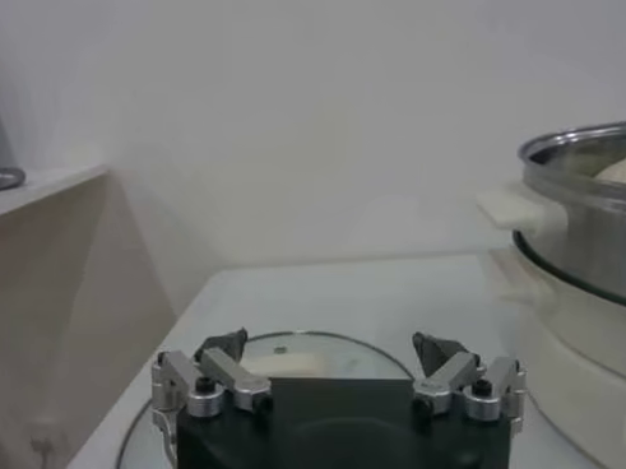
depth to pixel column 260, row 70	0.65 m
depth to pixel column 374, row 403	0.15 m
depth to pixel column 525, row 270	0.33 m
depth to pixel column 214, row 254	0.77 m
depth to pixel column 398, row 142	0.66 m
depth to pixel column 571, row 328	0.30 m
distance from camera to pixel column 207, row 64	0.66 m
